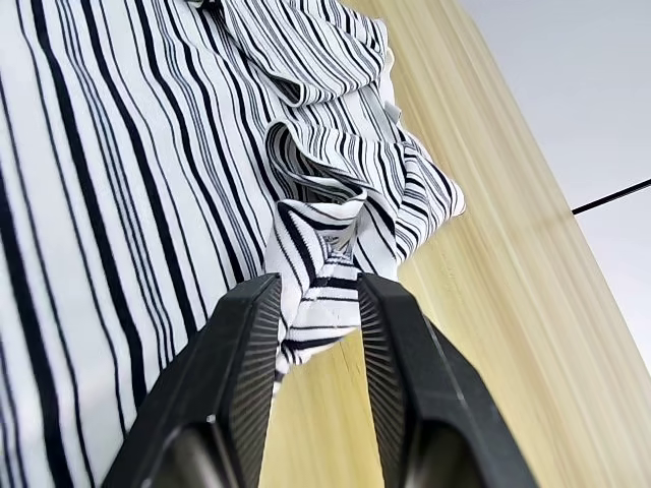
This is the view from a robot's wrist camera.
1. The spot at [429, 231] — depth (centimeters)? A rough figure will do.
23
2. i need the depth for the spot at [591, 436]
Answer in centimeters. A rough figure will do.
32
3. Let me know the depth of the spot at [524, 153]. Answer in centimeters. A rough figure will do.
60
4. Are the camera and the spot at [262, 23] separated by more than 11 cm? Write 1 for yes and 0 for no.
1
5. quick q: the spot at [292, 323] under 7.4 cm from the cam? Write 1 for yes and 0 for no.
0
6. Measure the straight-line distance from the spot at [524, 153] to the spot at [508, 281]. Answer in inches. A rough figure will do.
16
